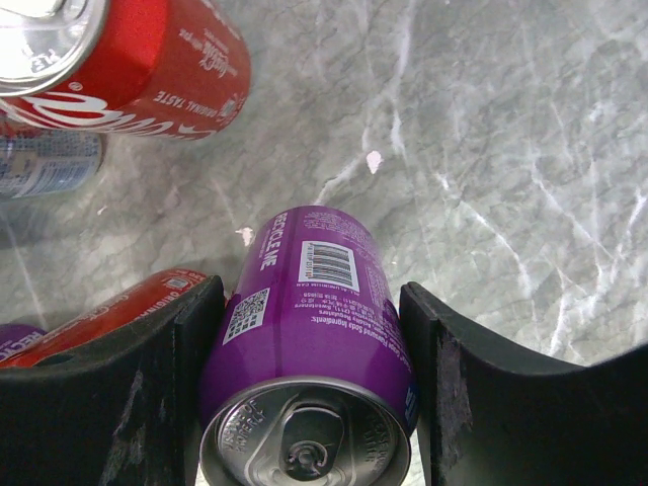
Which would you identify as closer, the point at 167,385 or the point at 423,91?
the point at 167,385

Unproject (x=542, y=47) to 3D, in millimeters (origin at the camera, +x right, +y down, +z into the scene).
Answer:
(101, -93, 189)

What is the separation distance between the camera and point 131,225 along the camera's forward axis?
0.702 feet

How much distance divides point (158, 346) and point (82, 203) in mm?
167

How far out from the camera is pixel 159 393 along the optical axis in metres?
0.082

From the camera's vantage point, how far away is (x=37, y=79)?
0.296 ft

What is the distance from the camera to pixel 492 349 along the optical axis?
0.272 ft

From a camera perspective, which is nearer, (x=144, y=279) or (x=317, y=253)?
(x=317, y=253)

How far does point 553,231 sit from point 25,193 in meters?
0.251

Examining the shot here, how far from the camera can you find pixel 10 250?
0.719ft

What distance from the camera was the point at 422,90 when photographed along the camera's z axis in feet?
0.640

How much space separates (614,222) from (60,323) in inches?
12.22

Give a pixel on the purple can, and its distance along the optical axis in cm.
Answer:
(304, 324), 10.1 cm

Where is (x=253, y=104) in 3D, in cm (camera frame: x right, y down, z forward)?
(-3.9, -6.8, 19.9)

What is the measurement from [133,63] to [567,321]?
233 millimetres

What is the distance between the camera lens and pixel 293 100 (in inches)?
7.80

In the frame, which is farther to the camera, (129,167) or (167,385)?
(129,167)

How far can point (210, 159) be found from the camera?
0.674 ft
